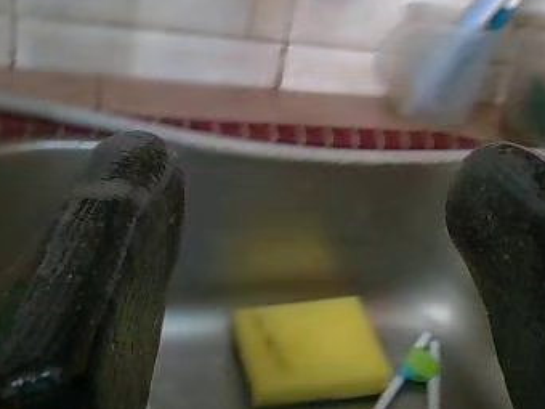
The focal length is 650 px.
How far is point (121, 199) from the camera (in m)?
0.076
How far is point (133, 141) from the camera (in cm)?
9.7
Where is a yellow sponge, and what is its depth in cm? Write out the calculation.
Pixel: (311, 347)
Opposite edges: (240, 360), (380, 344)
Size in the image = √((380 - 240)² + (360 - 344)²) = 141 px
Actual size ≈ 9.8 cm
Depth = focal length × actual size / size in the image = 650 × 9.8 / 141 = 45.2 cm
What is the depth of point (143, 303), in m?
0.077
